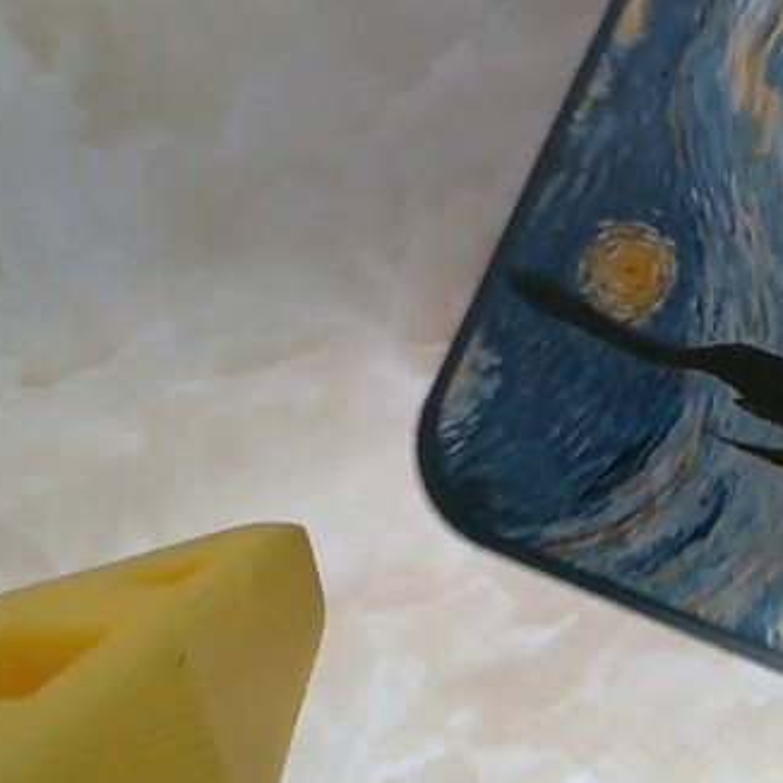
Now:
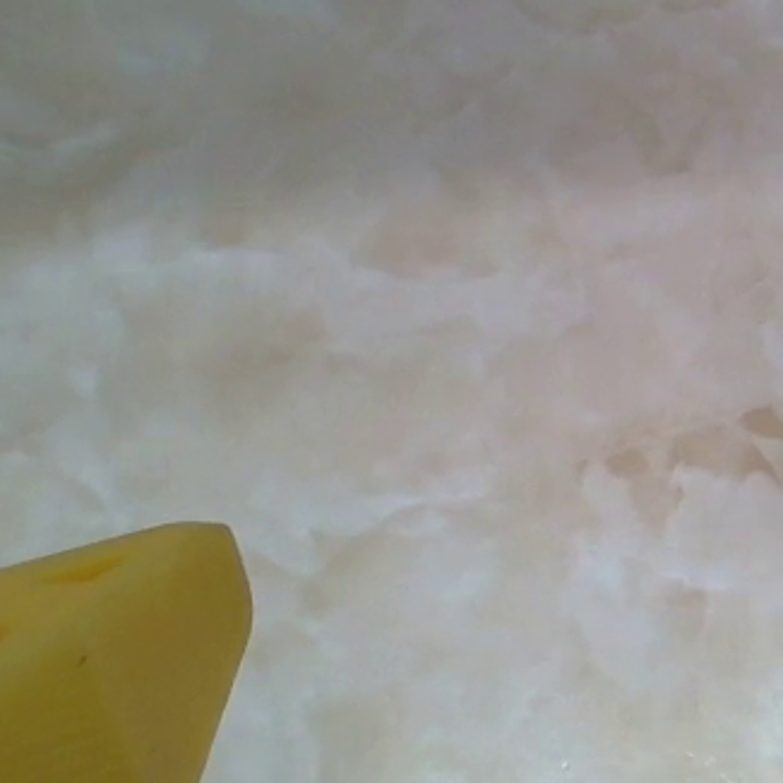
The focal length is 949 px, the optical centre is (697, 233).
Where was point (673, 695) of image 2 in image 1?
out of view
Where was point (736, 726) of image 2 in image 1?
out of view
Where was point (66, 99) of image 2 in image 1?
out of view
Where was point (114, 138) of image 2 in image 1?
out of view
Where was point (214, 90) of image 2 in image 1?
out of view
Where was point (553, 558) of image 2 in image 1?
out of view
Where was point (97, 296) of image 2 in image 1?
out of view
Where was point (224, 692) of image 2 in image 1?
on the gripper
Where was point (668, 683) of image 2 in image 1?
out of view
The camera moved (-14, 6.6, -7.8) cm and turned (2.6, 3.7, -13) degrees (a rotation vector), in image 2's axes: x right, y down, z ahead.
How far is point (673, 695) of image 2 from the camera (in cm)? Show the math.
In image 1: out of view, so can't triangulate
Estimated depth ≈ 23.0 cm
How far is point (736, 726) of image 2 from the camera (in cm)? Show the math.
In image 1: out of view, so can't triangulate
Estimated depth ≈ 23.2 cm
